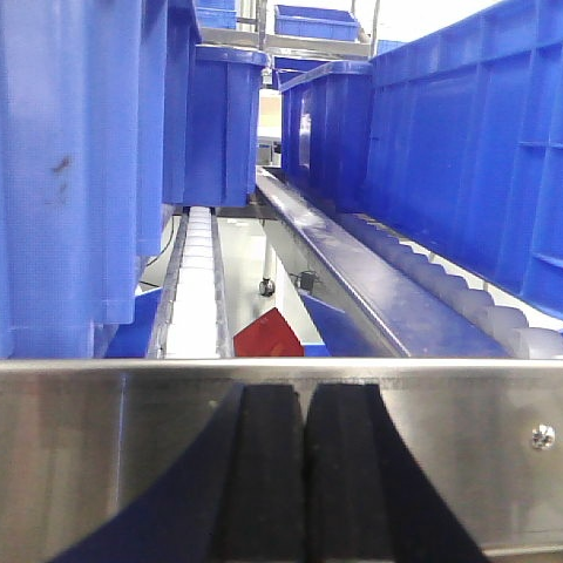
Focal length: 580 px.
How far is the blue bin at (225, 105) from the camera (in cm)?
65.0
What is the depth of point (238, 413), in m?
0.095
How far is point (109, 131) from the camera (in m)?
0.230
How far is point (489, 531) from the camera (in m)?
0.207
